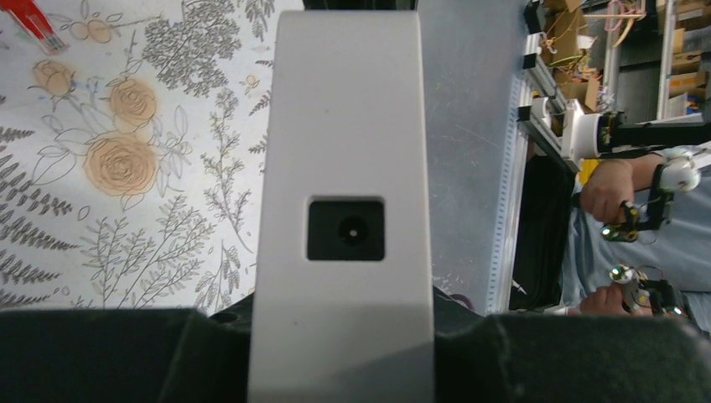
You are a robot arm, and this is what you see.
Give the depth of the spot at (516, 32) relative to the camera.
Answer:
69.9 centimeters
Can you tell if the spot at (568, 173) is more than 200 centimeters away from the camera?
Answer:
Nope
How far back from the lens is the spot at (443, 172)?
Answer:
51.9 centimeters
Which is at a greater distance from the camera, the spot at (482, 311) or the spot at (661, 59)?
Answer:
The spot at (661, 59)
The spot at (586, 138) is less than 38 centimeters from camera, true?
Answer:
Nope
